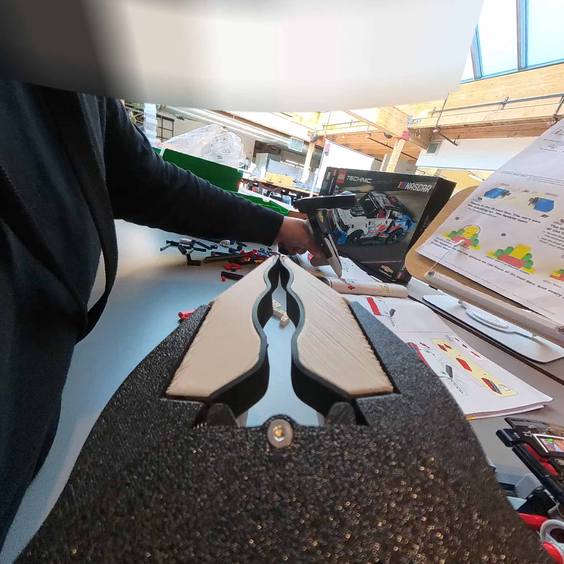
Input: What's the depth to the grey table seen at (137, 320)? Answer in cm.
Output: 26.0 cm
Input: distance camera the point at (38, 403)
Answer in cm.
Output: 13.3 cm
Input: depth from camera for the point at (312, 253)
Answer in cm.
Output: 52.4 cm
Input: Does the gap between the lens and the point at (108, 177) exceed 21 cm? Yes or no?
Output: yes
